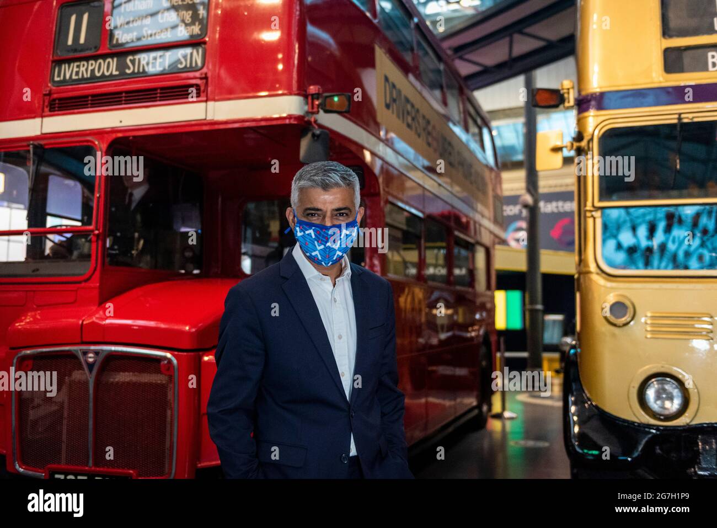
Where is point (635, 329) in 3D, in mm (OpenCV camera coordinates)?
(1679, 398, 4176)

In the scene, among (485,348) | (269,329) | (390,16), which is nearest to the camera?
(269,329)

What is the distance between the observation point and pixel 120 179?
181 inches

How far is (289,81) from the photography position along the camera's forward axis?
4238 millimetres

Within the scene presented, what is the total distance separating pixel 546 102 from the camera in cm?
475

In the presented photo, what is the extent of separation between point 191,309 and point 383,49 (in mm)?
2801

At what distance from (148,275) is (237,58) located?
1.58 metres

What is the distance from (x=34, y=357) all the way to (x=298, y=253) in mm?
2635

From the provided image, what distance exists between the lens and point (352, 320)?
8.05ft

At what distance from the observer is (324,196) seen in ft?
7.87

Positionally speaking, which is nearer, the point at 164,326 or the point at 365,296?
the point at 365,296

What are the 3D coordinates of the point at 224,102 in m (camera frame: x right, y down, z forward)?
(-0.84, -1.02, 4.34)

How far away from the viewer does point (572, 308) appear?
63.6 ft

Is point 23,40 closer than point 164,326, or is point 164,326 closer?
point 164,326

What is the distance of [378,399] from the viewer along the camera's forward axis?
2543 mm

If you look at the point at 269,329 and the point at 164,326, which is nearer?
the point at 269,329

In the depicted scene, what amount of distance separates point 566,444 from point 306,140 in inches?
96.5

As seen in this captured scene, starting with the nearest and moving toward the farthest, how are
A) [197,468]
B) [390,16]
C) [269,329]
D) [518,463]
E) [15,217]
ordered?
[269,329] → [197,468] → [15,217] → [390,16] → [518,463]

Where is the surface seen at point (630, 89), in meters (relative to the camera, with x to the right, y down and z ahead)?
(1.75, -1.12, 4.42)

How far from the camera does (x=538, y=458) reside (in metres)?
7.43

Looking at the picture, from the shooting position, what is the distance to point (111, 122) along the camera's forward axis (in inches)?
178

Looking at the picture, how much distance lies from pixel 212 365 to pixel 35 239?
163cm

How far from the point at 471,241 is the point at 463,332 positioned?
1.25 m
